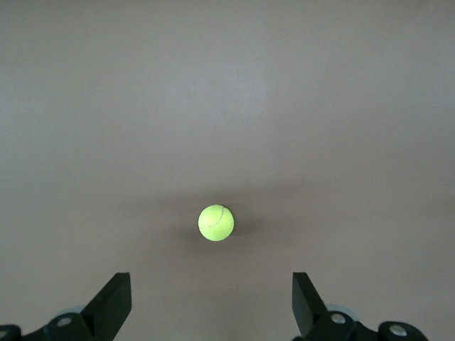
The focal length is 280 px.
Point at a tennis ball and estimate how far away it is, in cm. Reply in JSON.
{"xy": [216, 222], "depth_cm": 51.0}
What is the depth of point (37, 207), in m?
0.56
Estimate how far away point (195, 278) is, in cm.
58.9
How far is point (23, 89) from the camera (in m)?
0.53
